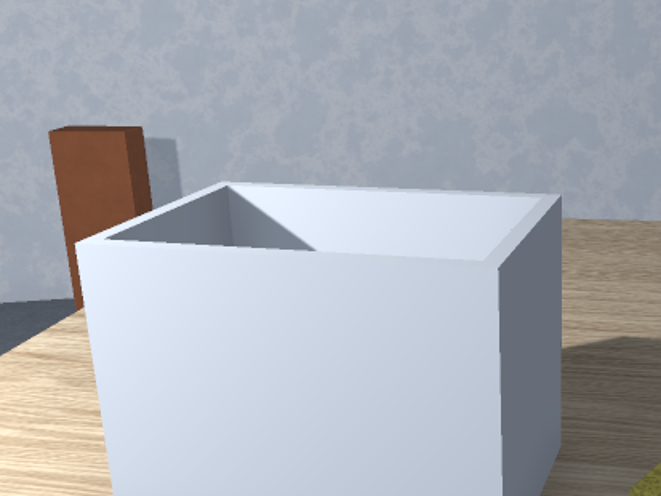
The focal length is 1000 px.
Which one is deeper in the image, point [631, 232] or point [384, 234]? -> point [631, 232]
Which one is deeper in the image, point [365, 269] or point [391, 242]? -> point [391, 242]
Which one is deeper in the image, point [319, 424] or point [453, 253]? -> point [453, 253]
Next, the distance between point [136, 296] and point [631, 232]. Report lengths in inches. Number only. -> 37.3
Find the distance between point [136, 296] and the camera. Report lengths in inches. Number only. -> 28.1
